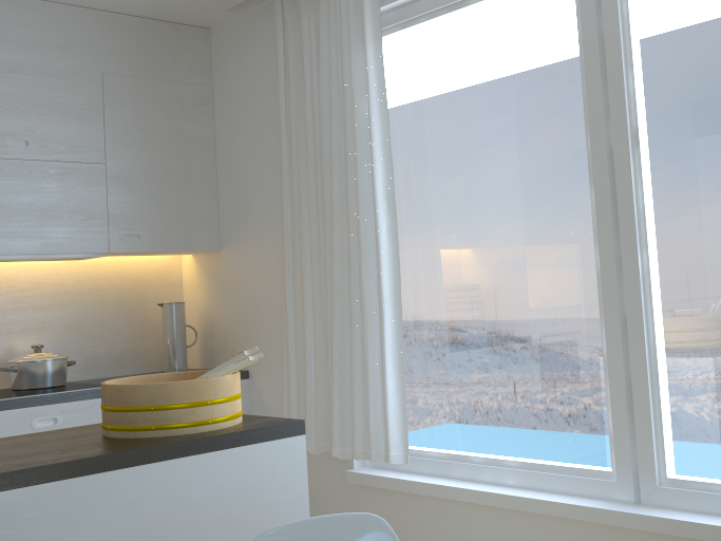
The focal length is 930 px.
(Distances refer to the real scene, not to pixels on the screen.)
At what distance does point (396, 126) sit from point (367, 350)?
94 centimetres

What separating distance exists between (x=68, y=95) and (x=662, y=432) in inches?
117

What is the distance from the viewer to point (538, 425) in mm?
3390

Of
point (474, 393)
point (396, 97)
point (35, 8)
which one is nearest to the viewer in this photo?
point (474, 393)

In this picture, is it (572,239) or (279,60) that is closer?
(572,239)

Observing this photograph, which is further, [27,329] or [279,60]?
[27,329]

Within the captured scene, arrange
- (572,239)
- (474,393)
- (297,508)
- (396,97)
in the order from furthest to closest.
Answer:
(396,97) → (474,393) → (572,239) → (297,508)

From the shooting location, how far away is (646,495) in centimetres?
302

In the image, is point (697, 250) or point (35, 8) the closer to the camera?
point (697, 250)

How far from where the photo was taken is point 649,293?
3.01m

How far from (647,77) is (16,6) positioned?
2.79 m

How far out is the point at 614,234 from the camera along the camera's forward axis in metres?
3.09

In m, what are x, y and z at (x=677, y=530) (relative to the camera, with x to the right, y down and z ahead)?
(0.96, 0.79, 2.82)

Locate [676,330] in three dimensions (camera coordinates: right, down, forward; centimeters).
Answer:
(101, 19, 295)

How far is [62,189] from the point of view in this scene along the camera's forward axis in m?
4.28

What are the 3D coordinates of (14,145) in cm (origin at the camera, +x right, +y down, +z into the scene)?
(-152, -55, 416)

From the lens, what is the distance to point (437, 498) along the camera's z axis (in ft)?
12.0

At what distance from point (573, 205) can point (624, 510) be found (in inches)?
40.5

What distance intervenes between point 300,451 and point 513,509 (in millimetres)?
1128

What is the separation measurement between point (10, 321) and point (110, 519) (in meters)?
2.53

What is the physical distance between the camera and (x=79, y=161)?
14.2ft

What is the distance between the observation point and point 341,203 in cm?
393

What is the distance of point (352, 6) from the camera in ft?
12.7
